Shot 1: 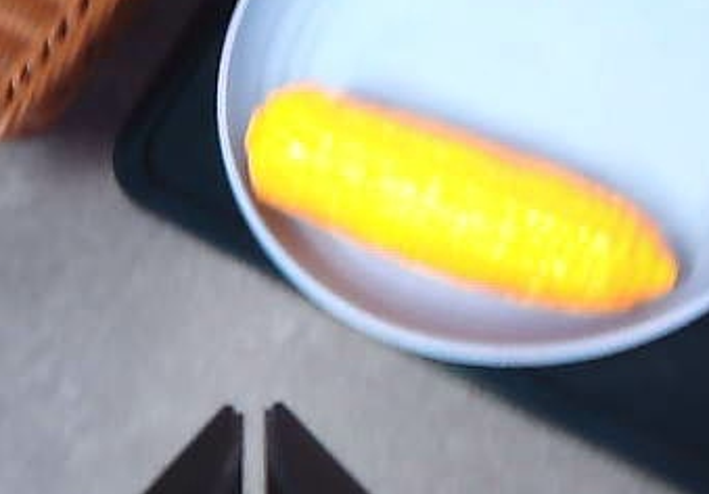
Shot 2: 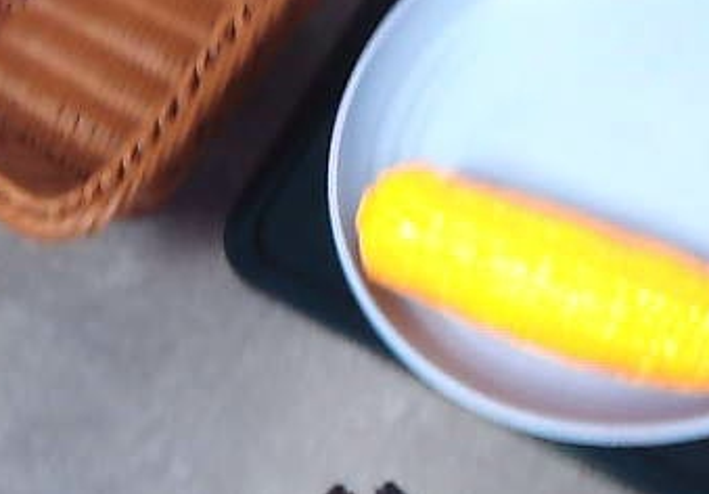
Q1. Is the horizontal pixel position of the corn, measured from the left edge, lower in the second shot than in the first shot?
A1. No.

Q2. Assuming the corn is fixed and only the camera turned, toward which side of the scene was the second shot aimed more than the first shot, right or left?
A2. Left.

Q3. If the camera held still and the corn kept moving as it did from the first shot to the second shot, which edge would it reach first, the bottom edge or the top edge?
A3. The bottom edge.

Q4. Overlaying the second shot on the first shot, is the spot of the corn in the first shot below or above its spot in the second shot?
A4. Above.

